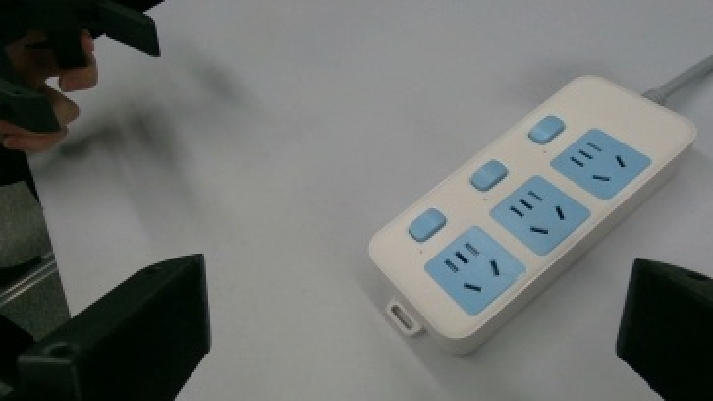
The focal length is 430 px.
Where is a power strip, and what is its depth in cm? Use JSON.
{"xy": [533, 211], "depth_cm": 20.5}
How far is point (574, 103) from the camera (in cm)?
23.3
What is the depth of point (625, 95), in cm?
22.7
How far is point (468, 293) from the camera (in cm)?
19.2
